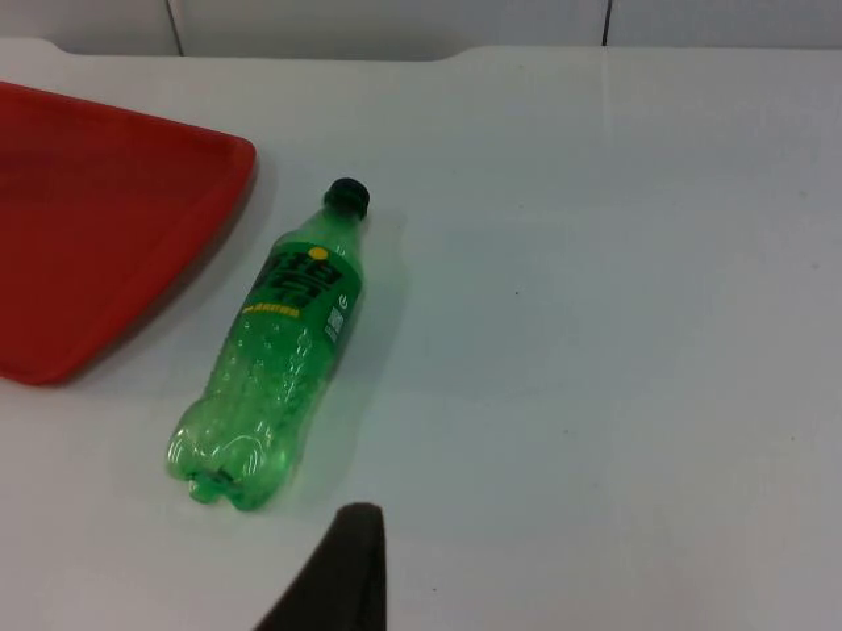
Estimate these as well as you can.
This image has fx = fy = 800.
Q: Real size question: the cap seen at <346, 193> or the bottle, which is bigger? Return JSON.
A: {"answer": "bottle"}
Q: From what you can see on screen, is the cap seen at <346, 193> up or down from the bottle? Return JSON.
A: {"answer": "up"}
Q: Which horizontal direction must the bottle itself travel to be centred in the picture? Return JSON.
A: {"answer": "right"}
